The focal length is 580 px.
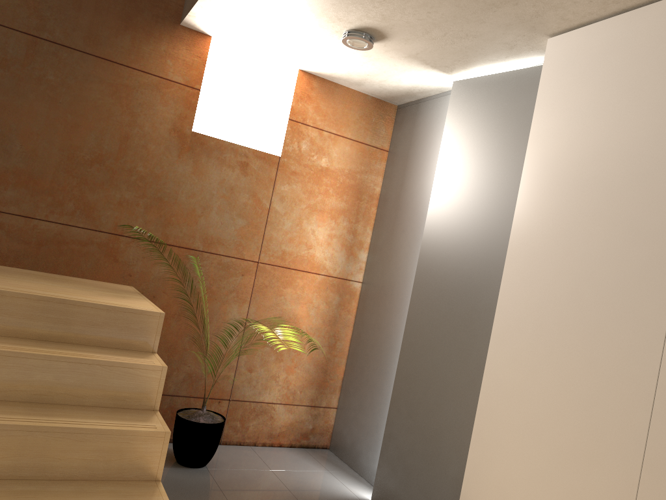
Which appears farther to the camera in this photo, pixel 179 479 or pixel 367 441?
pixel 367 441

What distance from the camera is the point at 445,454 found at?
299 centimetres

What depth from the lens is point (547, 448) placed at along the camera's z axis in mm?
2252

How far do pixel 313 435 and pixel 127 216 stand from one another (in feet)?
6.44

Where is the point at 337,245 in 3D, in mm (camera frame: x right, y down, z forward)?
(30, -30, 4055)

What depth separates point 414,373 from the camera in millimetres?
3247

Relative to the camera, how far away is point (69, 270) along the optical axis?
10.8 ft

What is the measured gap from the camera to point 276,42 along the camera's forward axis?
11.3ft

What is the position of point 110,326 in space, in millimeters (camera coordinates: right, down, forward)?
(-949, 326, 2457)

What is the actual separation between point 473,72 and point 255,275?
1.83 m

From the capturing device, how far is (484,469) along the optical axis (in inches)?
99.1

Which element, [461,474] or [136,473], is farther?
[461,474]

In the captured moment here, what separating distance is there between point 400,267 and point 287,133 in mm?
1164

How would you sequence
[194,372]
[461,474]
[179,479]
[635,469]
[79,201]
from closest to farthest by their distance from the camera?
[635,469] < [461,474] < [179,479] < [79,201] < [194,372]

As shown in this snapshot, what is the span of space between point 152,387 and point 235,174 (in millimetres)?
1729

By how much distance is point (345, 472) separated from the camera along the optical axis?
3.71m

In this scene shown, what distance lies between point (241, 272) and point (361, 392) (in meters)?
1.14

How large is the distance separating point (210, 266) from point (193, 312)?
307mm

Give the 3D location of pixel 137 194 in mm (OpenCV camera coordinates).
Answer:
(-1162, -331, 3428)

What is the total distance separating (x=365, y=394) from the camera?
3836 mm

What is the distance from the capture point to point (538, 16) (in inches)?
99.6

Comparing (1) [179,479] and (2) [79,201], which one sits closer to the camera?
(1) [179,479]

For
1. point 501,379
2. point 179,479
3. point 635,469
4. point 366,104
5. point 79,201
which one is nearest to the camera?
point 635,469
